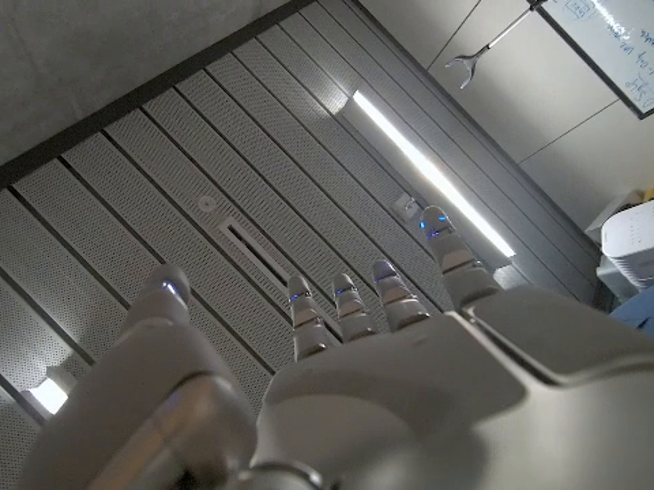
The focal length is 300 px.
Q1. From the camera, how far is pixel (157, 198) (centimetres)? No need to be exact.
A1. 128 cm.

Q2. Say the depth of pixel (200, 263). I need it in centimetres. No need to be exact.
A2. Estimated at 127 cm.

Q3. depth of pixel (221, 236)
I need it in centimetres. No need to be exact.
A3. The camera is 134 cm from pixel (221, 236).

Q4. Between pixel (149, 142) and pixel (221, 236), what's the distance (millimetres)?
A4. About 523 mm.

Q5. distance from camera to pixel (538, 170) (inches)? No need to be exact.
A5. The camera is 89 in from pixel (538, 170).

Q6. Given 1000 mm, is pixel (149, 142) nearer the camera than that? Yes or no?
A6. no

